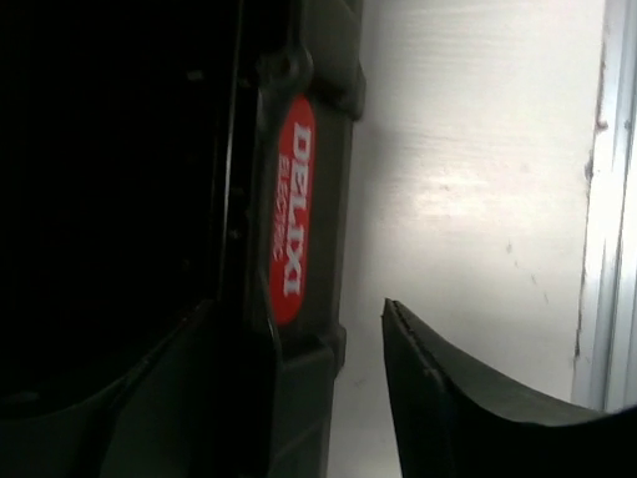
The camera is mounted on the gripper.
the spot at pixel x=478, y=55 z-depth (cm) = 28.4
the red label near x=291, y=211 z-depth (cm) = 15.7
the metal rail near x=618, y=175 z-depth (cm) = 27.2
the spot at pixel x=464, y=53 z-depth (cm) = 28.6
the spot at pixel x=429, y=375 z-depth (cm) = 8.9
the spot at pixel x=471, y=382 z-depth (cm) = 8.4
